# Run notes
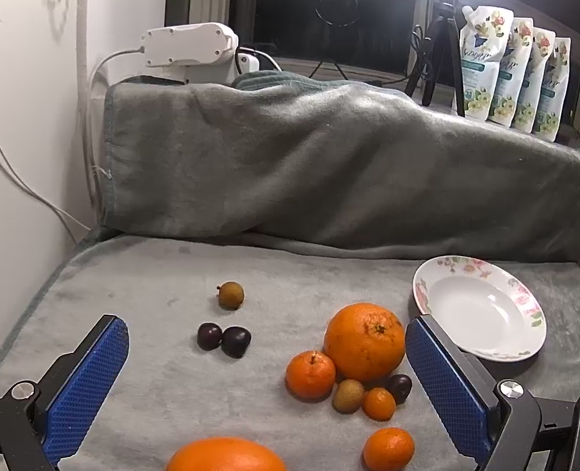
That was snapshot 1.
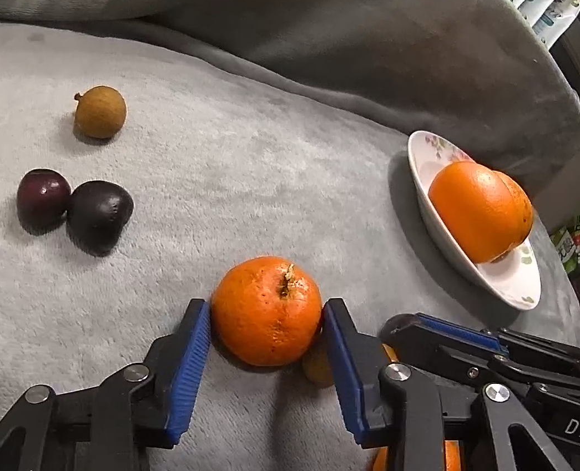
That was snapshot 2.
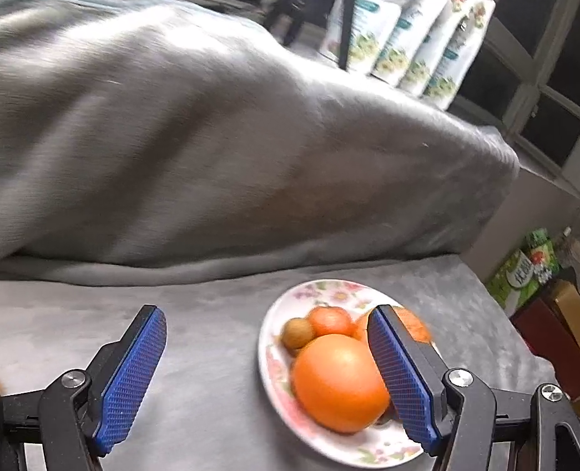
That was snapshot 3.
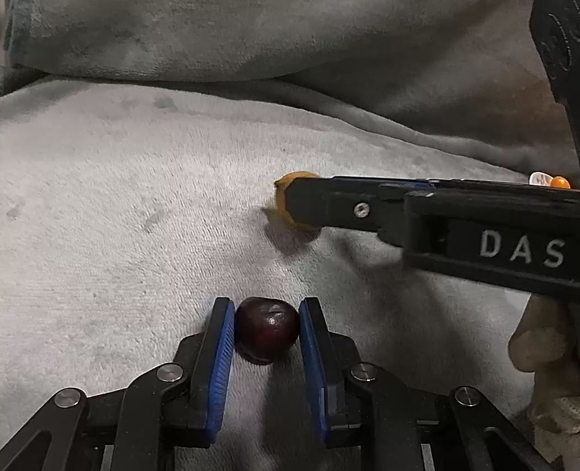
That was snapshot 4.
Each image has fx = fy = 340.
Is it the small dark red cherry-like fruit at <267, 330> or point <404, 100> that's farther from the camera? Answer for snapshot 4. point <404, 100>
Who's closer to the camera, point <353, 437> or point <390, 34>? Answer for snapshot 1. point <353, 437>
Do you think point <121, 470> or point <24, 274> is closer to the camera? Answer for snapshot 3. point <121, 470>
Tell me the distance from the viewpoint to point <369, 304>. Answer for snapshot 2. 17 cm
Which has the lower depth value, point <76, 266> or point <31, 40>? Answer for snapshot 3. point <31, 40>
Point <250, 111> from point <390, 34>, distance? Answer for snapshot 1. 95 cm
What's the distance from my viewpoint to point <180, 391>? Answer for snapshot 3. 21 cm
